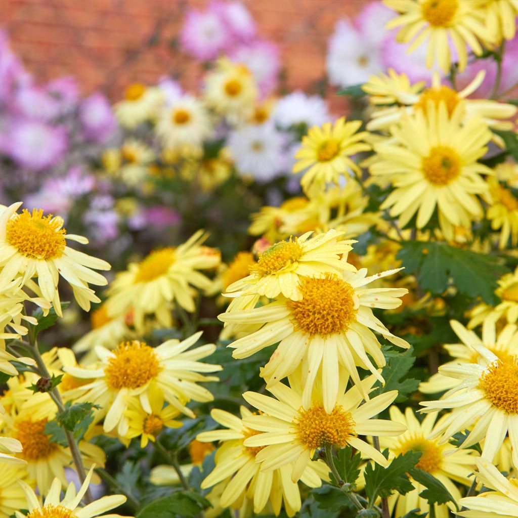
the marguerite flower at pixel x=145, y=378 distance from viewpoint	36.0 cm
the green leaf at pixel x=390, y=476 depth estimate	30.4 cm
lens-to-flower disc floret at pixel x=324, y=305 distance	29.9 cm
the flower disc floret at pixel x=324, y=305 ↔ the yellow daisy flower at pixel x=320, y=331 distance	0.8 cm
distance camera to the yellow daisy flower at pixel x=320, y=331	29.9 cm
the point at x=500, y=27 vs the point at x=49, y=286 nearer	the point at x=49, y=286
